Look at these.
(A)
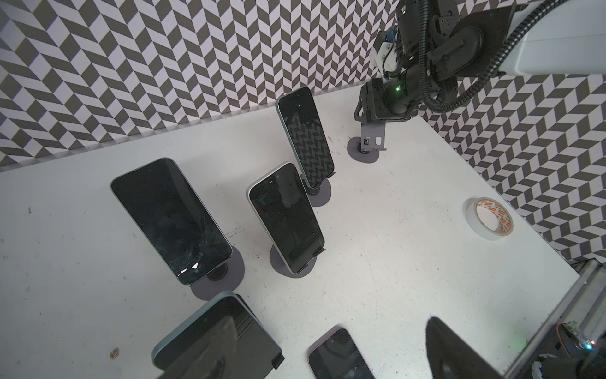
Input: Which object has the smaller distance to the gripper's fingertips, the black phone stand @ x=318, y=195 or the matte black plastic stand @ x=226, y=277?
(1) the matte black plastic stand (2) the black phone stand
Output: 1
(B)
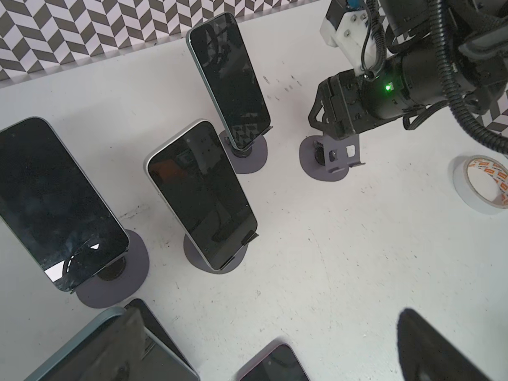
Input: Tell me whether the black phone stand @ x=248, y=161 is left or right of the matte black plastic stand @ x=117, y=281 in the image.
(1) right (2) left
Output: 1
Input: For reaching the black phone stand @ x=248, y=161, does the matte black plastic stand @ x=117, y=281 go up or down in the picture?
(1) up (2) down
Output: 1
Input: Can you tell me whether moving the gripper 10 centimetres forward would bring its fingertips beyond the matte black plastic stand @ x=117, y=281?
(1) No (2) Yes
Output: 1
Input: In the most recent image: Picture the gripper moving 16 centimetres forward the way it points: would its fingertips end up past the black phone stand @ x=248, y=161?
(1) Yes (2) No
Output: 2
